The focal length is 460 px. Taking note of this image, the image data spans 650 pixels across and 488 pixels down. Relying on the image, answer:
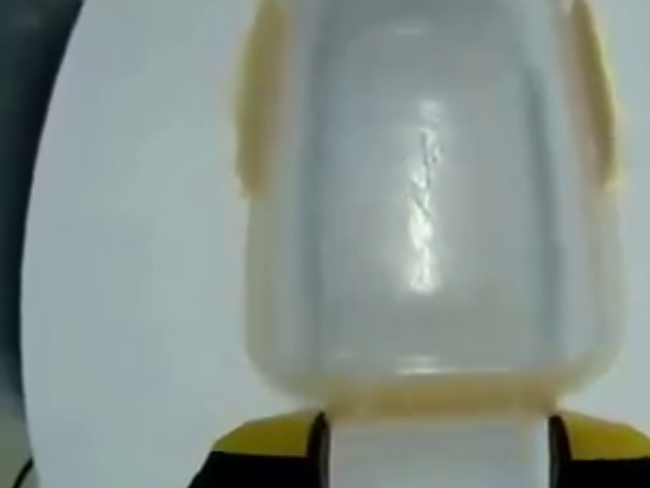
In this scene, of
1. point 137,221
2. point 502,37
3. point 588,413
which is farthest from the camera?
point 137,221

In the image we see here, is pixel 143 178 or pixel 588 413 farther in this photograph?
pixel 143 178

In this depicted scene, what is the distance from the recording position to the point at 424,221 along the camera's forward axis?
18.9 cm

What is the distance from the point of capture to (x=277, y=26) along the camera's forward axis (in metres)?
0.22

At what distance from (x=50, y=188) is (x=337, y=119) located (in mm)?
177

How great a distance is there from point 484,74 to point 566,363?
0.14 meters

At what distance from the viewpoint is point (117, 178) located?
22.6 cm

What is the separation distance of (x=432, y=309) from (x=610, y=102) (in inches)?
5.16

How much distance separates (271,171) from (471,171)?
0.296 feet

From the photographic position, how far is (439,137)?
194 mm

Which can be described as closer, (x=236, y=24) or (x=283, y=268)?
(x=283, y=268)

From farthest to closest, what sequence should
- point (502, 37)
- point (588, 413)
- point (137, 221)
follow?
1. point (137, 221)
2. point (502, 37)
3. point (588, 413)

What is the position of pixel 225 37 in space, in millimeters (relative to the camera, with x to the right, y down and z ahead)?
(-59, -109, 228)

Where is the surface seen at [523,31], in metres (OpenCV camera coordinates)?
(0.095, -0.107, 0.195)

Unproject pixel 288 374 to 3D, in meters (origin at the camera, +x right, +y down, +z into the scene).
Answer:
(-0.017, 0.055, 0.190)

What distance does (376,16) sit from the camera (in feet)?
0.69

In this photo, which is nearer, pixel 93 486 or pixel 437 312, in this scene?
pixel 437 312

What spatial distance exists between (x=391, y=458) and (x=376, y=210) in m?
0.11

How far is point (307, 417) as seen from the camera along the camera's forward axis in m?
0.11

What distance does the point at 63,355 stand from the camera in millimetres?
217

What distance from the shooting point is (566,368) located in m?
0.17

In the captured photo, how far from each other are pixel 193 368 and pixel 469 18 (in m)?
0.21

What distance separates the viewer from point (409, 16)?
20.8cm
